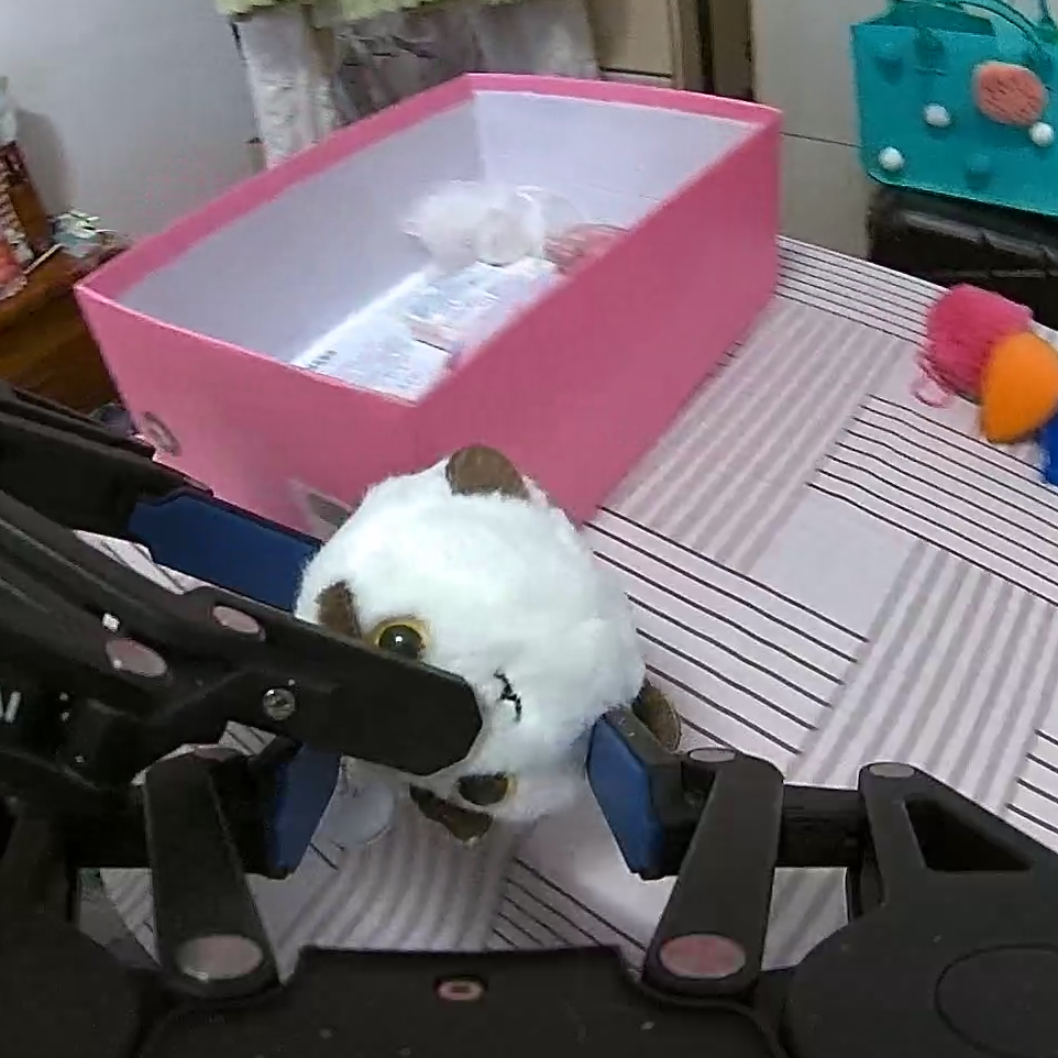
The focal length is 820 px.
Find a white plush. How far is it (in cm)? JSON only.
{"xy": [515, 608], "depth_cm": 13.8}
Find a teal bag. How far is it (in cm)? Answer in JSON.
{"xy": [985, 101], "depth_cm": 62.8}
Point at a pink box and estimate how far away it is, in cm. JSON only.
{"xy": [222, 364], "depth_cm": 26.4}
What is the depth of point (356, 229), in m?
0.442
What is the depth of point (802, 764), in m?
0.241
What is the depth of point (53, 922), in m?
0.057
